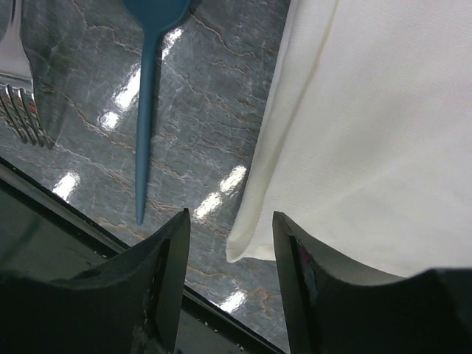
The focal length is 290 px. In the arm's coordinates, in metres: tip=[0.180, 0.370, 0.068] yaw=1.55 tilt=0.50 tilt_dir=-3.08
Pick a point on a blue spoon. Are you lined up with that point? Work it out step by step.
Blue spoon: pixel (158, 16)
Where the gripper would land: (235, 178)
Error right in the picture: about -0.041 m
Error up in the picture: about 0.099 m
Picture right, in the arm's axes = (cos(yaw), sin(yaw)) = (cos(1.55), sin(1.55)) = (0.021, 1.000)
Picture up, in the arm's axes = (-sin(yaw), cos(yaw)) = (-1.000, 0.021)
Move = error right * picture right + error up * picture up = -0.041 * (0.021, 1.000) + 0.099 * (-1.000, 0.021) = (-0.100, -0.039) m
Target = tip + move = (0.180, 0.370) + (-0.100, -0.039) = (0.080, 0.331) m
Distance to move = sqrt((-0.100)^2 + (-0.039)^2) = 0.107 m
Lined up (within 0.02 m)? 0.107 >= 0.02, so no
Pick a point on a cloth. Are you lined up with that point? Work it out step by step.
Cloth: pixel (363, 155)
Where the gripper would land: (235, 178)
Error right in the picture: about 0.085 m
Error up in the picture: about 0.018 m
Picture right, in the arm's axes = (cos(yaw), sin(yaw)) = (cos(1.55), sin(1.55)) = (0.021, 1.000)
Picture up, in the arm's axes = (-sin(yaw), cos(yaw)) = (-1.000, 0.021)
Move = error right * picture right + error up * picture up = 0.085 * (0.021, 1.000) + 0.018 * (-1.000, 0.021) = (-0.016, 0.085) m
Target = tip + move = (0.180, 0.370) + (-0.016, 0.085) = (0.164, 0.455) m
Distance to move = sqrt((-0.016)^2 + 0.085^2) = 0.086 m
Lined up (within 0.02 m)? 0.086 >= 0.02, so no
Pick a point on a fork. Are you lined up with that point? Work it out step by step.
Fork: pixel (18, 110)
Where the gripper would land: (235, 178)
Error right in the picture: about -0.140 m
Error up in the picture: about 0.048 m
Picture right, in the arm's axes = (cos(yaw), sin(yaw)) = (cos(1.55), sin(1.55)) = (0.021, 1.000)
Picture up, in the arm's axes = (-sin(yaw), cos(yaw)) = (-1.000, 0.021)
Move = error right * picture right + error up * picture up = -0.140 * (0.021, 1.000) + 0.048 * (-1.000, 0.021) = (-0.051, -0.139) m
Target = tip + move = (0.180, 0.370) + (-0.051, -0.139) = (0.129, 0.231) m
Distance to move = sqrt((-0.051)^2 + (-0.139)^2) = 0.148 m
Lined up (within 0.02 m)? 0.148 >= 0.02, so no
